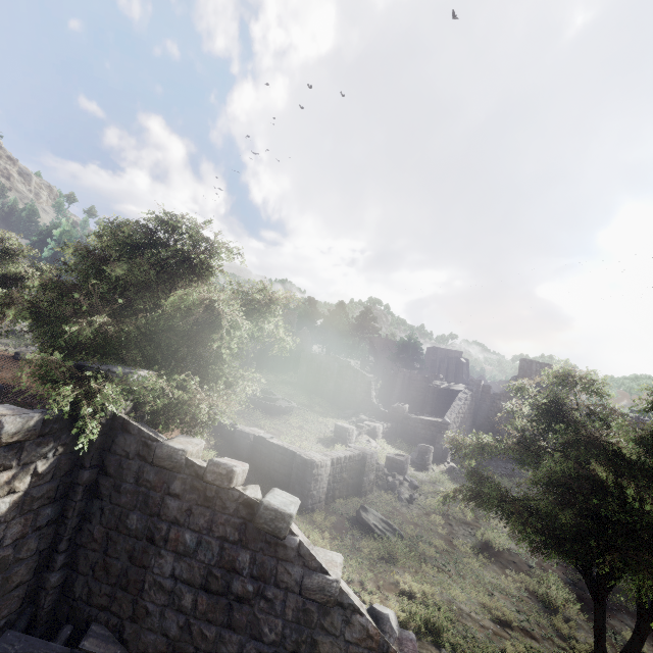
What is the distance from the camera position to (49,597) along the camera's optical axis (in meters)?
6.41

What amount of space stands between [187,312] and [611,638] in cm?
1962

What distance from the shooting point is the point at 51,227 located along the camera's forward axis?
45906 millimetres

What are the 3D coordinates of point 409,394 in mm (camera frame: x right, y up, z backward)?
(11262, -9189, -44219)

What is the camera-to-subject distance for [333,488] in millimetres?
17203

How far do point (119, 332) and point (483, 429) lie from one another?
132ft

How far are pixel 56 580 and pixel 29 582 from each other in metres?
0.43

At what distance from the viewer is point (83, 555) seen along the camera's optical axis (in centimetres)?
670

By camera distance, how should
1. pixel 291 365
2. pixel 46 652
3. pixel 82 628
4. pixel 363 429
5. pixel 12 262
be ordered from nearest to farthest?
1. pixel 46 652
2. pixel 82 628
3. pixel 12 262
4. pixel 363 429
5. pixel 291 365

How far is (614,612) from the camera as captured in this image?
44.9 feet

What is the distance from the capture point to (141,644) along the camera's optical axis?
6250mm

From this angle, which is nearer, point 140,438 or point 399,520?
point 140,438

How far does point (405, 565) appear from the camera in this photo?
13789 mm

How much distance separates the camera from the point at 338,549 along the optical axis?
44.0ft

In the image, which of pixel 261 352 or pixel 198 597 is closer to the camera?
pixel 198 597

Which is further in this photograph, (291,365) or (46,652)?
(291,365)

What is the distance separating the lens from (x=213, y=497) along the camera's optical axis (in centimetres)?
653

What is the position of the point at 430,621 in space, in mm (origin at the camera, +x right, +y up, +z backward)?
(3323, -9478, -10477)

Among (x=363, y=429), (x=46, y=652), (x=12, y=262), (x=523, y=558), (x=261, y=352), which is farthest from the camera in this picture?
(x=261, y=352)

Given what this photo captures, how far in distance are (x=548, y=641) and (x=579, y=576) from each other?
5339mm

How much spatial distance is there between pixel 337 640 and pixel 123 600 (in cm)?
423

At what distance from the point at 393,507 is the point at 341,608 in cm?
1435

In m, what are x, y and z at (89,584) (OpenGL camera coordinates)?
(-4.78, -5.19, -6.58)
